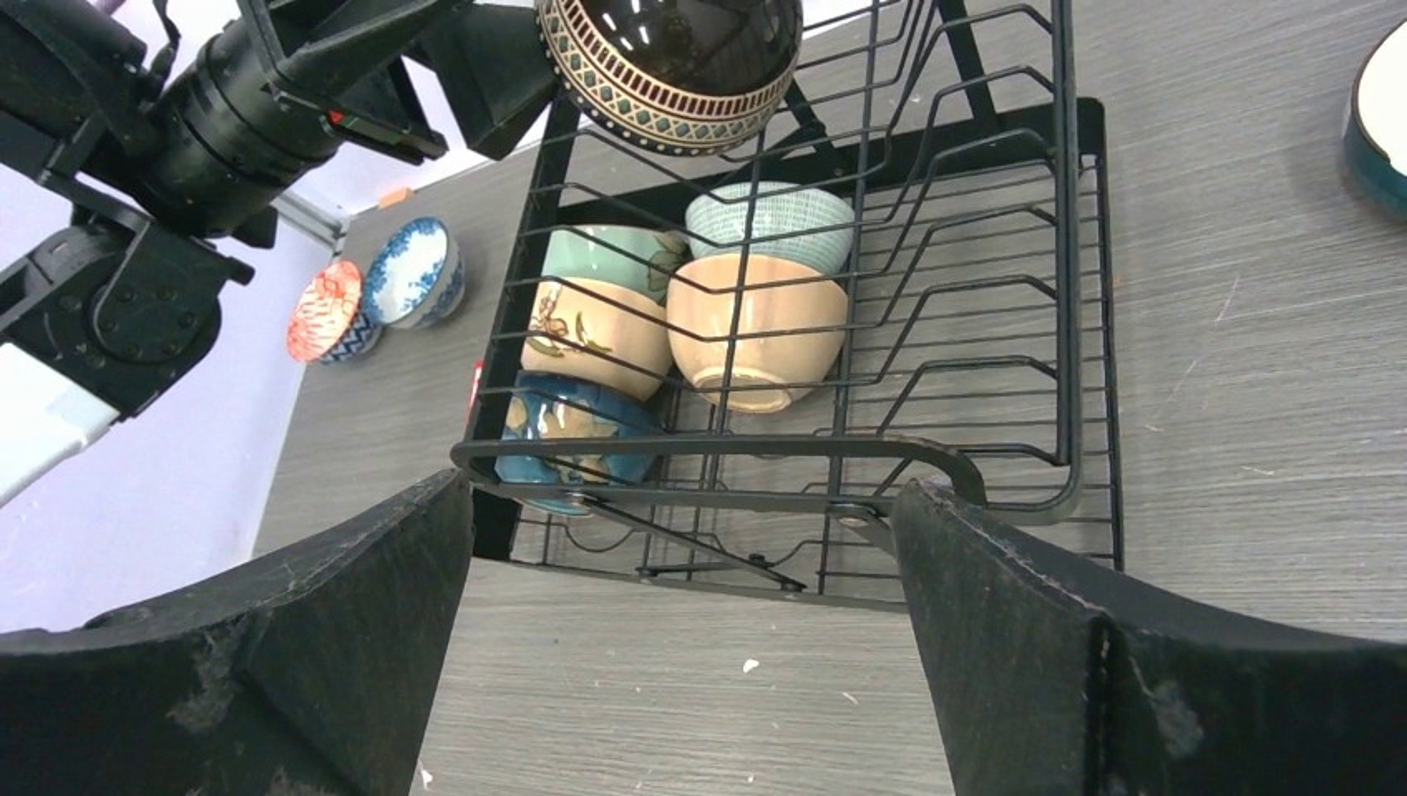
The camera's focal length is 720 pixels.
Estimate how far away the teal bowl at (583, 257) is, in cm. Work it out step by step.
Real size ≈ 3.9 cm
Opposite edges: (611, 283), (624, 226)
Size in pixels = √((624 − 611)² + (283 − 226)²) = 58 px
Depth = focal length × real size ÷ size in pixels = 720 × 3.9 ÷ 58 = 48.4 cm
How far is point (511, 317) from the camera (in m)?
0.289
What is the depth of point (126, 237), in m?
0.291
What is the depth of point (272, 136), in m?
0.288
